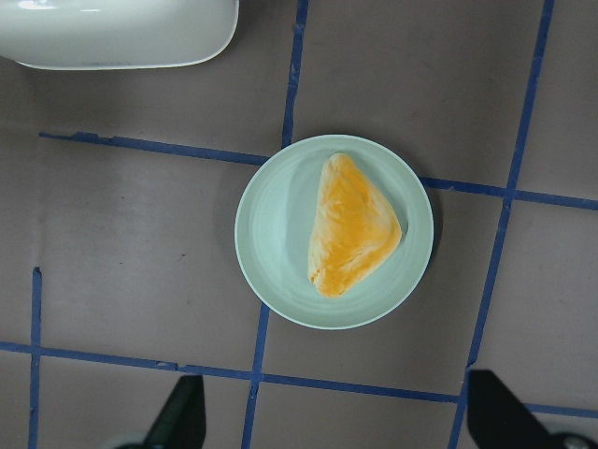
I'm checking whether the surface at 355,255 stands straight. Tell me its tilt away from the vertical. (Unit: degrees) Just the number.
68
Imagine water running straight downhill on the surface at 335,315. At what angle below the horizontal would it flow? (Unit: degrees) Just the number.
27
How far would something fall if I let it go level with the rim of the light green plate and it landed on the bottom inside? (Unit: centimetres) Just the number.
1.4
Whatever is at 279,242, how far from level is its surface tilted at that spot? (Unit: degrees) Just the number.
6
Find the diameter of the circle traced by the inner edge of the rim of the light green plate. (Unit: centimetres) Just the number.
18.9
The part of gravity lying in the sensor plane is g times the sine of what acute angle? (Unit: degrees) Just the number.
10
